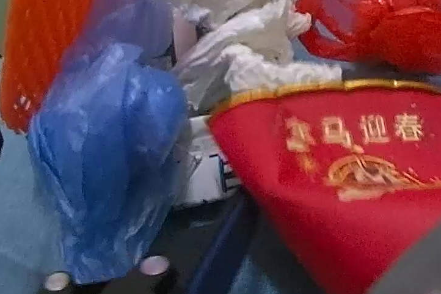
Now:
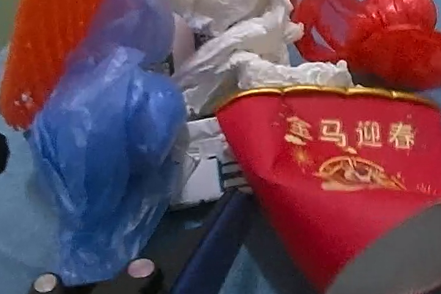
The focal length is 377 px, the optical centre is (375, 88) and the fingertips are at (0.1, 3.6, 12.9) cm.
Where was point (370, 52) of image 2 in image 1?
[379, 39]
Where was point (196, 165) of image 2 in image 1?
[198, 164]
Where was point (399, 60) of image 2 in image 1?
[410, 44]
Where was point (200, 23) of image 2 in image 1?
[197, 15]
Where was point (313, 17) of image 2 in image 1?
[315, 8]
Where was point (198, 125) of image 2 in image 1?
[198, 122]
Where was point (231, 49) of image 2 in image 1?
[226, 43]
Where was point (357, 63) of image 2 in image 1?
[365, 53]
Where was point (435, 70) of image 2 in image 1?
out of view
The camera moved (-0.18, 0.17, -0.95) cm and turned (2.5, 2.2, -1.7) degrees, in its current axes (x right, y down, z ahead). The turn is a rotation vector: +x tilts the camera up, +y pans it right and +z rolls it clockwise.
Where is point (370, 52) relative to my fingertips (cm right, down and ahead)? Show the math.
Match in image 1: (379, 39)
Lens distortion: small
Corrected for the turn = (379, 39) rotated by (-2.5, -2.2, 1.7) degrees = (366, 56)
Shift in x = 366 - 370 = -4 px, too small to triangulate
Estimated depth ≈ 17.8 cm
Right of the camera = (x - centre x) · depth / focal length = (370 - 375) · 17.8 / 377 = -0.2 cm
Down from the camera = (y - centre y) · depth / focal length = (52 - 88) · 17.8 / 377 = -1.7 cm
Offset = (right, down, depth) - fingertips = (-0.2, -1.7, 17.8) - (0.1, 3.6, 12.9) = (-0.3, -5.3, 4.9) cm
Is that point where the fingertips would close? no
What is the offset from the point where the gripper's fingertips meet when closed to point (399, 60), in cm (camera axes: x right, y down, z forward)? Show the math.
Match in image 1: (410, 44)
Lens distortion: small
Corrected for the turn = (410, 44) rotated by (-2.5, -2.2, 1.7) degrees = (396, 62)
Shift in x = 396 - 399 = -3 px, too small to triangulate
Estimated depth ≈ 17.5 cm
Right of the camera = (x - centre x) · depth / focal length = (399 - 375) · 17.5 / 377 = 1.1 cm
Down from the camera = (y - centre y) · depth / focal length = (60 - 88) · 17.5 / 377 = -1.3 cm
Offset = (right, down, depth) - fingertips = (1.1, -1.3, 17.5) - (0.1, 3.6, 12.9) = (1.0, -4.9, 4.6) cm
Is that point where the fingertips would close? no
